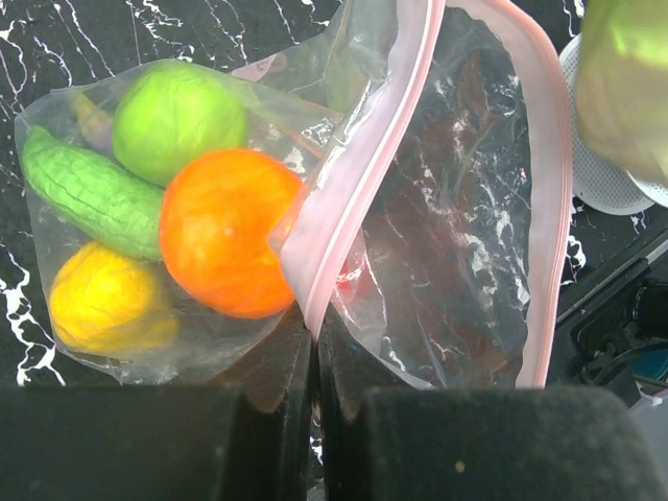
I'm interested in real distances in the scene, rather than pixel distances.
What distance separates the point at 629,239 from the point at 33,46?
1.881 feet

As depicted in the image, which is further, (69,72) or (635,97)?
(69,72)

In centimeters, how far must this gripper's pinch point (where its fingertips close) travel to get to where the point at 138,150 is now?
16.3

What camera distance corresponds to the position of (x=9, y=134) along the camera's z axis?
295 mm

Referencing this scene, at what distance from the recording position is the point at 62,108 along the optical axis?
0.303 meters

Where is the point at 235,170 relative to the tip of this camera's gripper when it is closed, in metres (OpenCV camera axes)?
(-0.040, -0.057, 0.062)

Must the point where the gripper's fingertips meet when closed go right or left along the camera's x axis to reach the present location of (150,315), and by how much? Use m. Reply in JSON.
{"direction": "left", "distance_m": 0.104}

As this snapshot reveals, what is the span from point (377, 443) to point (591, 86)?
0.162 meters

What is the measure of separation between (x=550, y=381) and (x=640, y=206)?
0.697 feet

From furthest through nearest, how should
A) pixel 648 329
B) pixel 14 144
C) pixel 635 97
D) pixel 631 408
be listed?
pixel 631 408 → pixel 648 329 → pixel 14 144 → pixel 635 97

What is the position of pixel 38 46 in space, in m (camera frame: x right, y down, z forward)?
(-0.203, -0.140, 0.301)

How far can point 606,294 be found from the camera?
47.6 centimetres

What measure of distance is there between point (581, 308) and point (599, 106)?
0.369m

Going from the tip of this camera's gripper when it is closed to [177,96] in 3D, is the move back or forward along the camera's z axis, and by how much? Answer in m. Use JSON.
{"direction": "forward", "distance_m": 0.102}

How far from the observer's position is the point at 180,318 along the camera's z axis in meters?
0.282

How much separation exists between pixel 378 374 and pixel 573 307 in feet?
1.464

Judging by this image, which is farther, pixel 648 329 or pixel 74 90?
pixel 648 329

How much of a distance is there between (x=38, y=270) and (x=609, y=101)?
0.336m

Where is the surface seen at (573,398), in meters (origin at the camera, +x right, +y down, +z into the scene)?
(0.018, 0.011, 0.034)

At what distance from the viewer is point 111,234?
252 mm

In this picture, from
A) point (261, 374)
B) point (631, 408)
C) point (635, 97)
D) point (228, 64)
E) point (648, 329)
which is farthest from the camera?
point (631, 408)

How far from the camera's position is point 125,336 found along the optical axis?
10.49 inches

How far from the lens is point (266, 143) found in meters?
0.277

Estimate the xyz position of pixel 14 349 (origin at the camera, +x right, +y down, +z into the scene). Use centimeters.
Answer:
(-21.7, 6.7, 29.6)

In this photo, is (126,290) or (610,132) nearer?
(610,132)

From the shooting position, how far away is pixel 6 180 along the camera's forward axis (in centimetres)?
29.5

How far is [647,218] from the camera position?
503 mm
